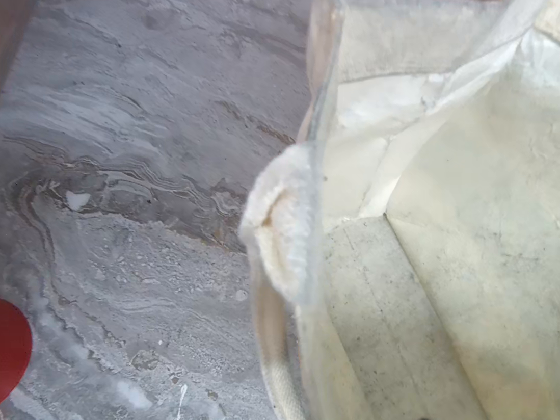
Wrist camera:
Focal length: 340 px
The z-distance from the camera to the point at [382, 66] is five inches.
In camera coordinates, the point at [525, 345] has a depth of nine inches.
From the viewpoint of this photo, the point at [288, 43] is seventeen inches away.
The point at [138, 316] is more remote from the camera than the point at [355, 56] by eight inches.
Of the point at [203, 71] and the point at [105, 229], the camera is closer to the point at [105, 229].
